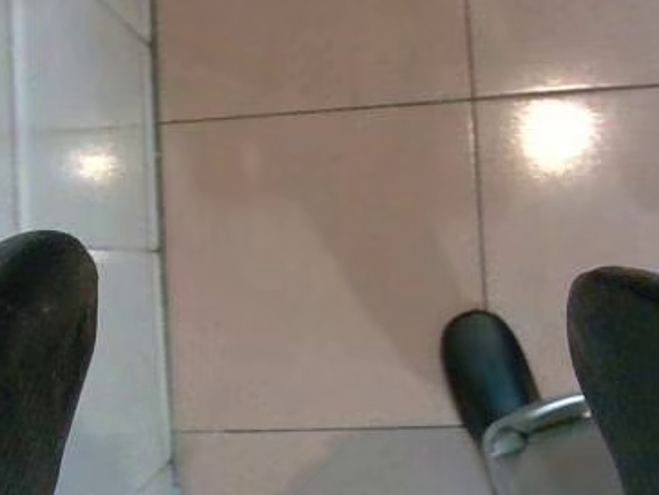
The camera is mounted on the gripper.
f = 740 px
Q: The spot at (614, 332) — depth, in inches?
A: About 3.7 inches.
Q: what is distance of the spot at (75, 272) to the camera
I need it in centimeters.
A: Approximately 9.1 centimeters.
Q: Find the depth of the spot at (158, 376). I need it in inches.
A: The depth is 27.1 inches.
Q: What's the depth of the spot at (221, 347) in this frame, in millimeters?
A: That's 697 millimeters.
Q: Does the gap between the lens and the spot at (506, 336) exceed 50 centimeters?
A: Yes.
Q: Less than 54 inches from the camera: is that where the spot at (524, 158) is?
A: Yes.
